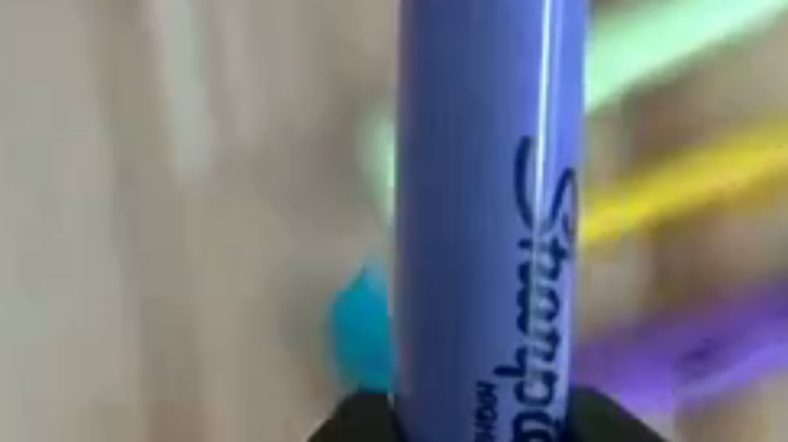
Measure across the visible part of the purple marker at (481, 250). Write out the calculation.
True size ≈ 1.5 cm
Endpoints: (398, 250), (573, 252)
Apparent size = √((573 - 398)² + (252 - 250)²) = 175 px
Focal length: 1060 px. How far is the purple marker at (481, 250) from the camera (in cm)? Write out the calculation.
Depth = focal length · true size / apparent size = 1060 · 1.5 / 175 = 9.1 cm
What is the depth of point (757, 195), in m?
0.208
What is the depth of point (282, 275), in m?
0.199
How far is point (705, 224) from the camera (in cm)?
20.6
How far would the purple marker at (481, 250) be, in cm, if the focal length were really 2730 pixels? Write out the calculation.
Depth = focal length · true size / apparent size = 2730 · 1.5 / 175 = 23.4 cm
